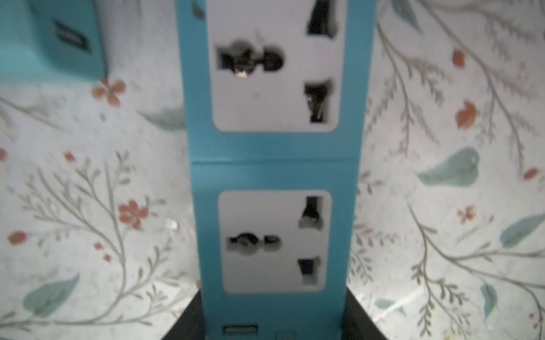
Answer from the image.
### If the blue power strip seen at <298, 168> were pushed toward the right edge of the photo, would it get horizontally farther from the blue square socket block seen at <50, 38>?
yes

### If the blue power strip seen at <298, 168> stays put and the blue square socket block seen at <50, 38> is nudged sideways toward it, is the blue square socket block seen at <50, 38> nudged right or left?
right

